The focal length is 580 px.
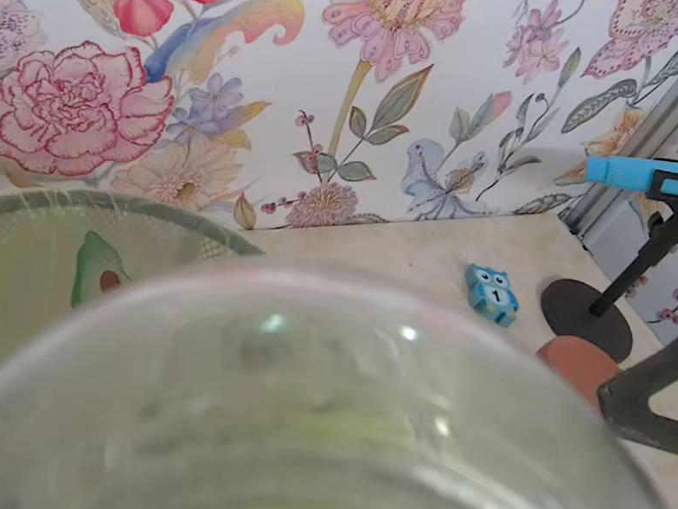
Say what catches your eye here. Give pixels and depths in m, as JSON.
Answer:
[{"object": "small blue owl block", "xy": [493, 294], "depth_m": 0.724}]

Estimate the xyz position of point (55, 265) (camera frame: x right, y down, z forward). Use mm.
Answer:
(-133, 4, 259)

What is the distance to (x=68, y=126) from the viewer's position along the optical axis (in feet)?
1.52

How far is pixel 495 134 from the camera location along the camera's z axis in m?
0.73

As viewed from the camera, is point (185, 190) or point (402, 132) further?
point (402, 132)

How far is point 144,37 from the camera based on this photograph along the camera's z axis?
1.436 feet

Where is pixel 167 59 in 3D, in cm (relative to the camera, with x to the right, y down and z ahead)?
(-14.5, -15.3, 46.0)

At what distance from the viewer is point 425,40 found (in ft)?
1.86

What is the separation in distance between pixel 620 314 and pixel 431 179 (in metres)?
0.29

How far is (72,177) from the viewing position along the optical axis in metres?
0.50

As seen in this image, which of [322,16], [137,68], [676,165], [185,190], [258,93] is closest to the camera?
[137,68]

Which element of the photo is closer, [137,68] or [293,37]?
[137,68]

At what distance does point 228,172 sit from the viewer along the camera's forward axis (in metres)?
0.58

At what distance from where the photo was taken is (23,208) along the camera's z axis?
0.24 m

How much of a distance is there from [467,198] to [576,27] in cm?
23.9

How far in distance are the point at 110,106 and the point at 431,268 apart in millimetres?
429

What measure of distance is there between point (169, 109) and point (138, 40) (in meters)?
0.07

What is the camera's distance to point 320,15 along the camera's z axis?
1.618ft
